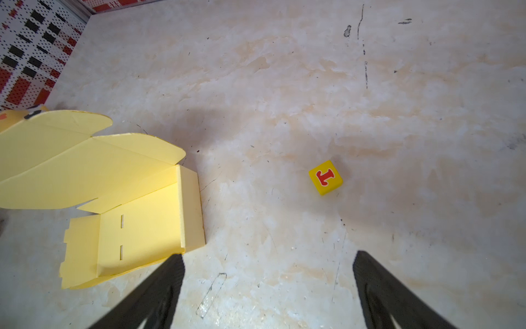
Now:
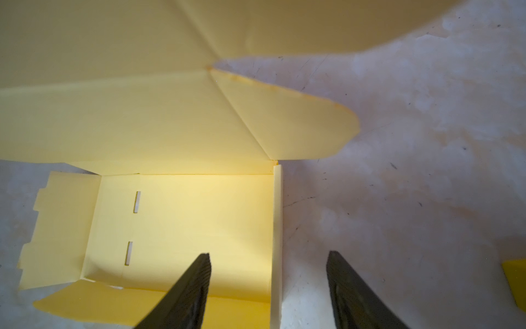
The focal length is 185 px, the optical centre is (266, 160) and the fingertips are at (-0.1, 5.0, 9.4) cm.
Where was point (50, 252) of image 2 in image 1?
[75, 264]
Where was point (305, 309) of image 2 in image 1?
[218, 242]
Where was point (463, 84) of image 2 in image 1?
[280, 89]
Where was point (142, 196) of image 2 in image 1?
[124, 217]
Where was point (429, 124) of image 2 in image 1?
[266, 117]
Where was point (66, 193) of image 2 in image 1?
[80, 229]
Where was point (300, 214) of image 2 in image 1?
[209, 192]
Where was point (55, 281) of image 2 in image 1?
[82, 281]
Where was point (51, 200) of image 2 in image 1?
[73, 235]
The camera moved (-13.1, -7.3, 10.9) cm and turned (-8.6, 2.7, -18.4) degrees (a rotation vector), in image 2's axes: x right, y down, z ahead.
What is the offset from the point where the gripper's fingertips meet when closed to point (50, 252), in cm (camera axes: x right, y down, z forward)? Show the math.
Same point in image 1: (75, 264)
Lens distortion: small
With the camera's turn undone = (75, 264) rotated by (8.6, -2.7, 18.4) degrees = (46, 170)
Disparity in y = 170 − 252 = -82 px
Pixels from centre = 170 − 160 = 10 px
Depth = (focal length × move down − pixels from centre × move ahead) ÷ disparity = (185 × (-7.3) − 10 × 10.9) ÷ (-82) = (-1350.5 − 109) ÷ (-82) = -1459.5 ÷ (-82) = 17.8 cm
Right of the camera ≈ -20.9 cm
Down from the camera ≈ 8.4 cm
Offset = (right, down, depth) − fingertips = (-20.9, 8.4, 17.8) − (-0.1, 5.0, 9.4) = (-20.8, 3.4, 8.4) cm
Between the fingers? no
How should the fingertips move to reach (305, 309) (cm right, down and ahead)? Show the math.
Same point in image 1: (218, 242)
Lens distortion: small
With the camera's turn undone = (218, 242) rotated by (8.6, -2.7, 18.4) degrees = (193, 192)
Disparity in y = 192 − 309 = -117 px
Pixels from centre = 192 − 160 = 32 px
Depth = (focal length × move down − pixels from centre × move ahead) ÷ disparity = (185 × (-7.3) − 32 × 10.9) ÷ (-117) = (-1350.5 − 348.8) ÷ (-117) = -1699.3 ÷ (-117) = 14.5 cm
Right of the camera ≈ 3.1 cm
Down from the camera ≈ 11.0 cm
Offset = (right, down, depth) − fingertips = (3.1, 11.0, 14.5) − (-0.1, 5.0, 9.4) = (3.2, 6.0, 5.1) cm
Between the fingers? no
